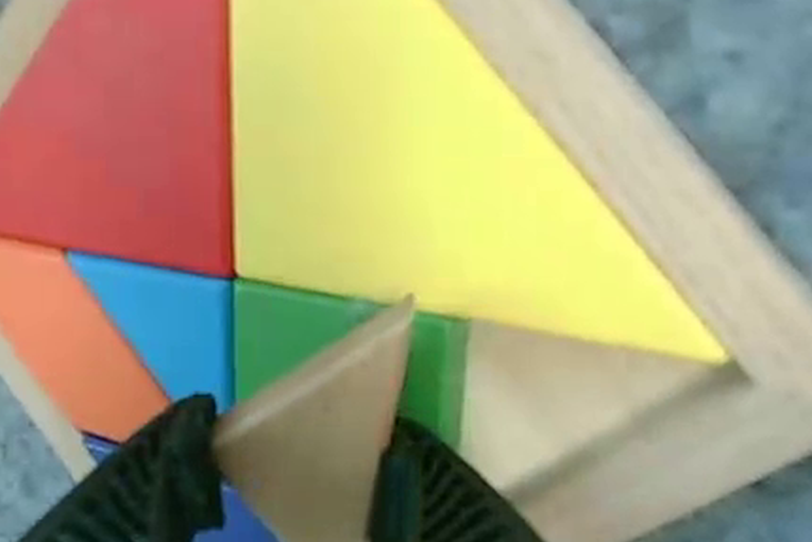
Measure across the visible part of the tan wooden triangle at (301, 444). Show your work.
Actual size: about 2.3 cm
Edges: (217, 427), (379, 460)
Apparent size = sqrt((379 - 217)^2 + (460 - 427)^2) = 165 px
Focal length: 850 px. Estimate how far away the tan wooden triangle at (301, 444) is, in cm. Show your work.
Depth = focal length * actual size / apparent size = 850 * 2.3 / 165 = 11.8 cm
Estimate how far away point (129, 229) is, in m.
0.137
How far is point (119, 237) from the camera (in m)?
0.138
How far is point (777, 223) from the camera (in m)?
0.100
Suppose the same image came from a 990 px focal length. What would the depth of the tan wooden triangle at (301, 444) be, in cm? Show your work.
Depth = focal length * actual size / apparent size = 990 * 2.3 / 165 = 13.8 cm
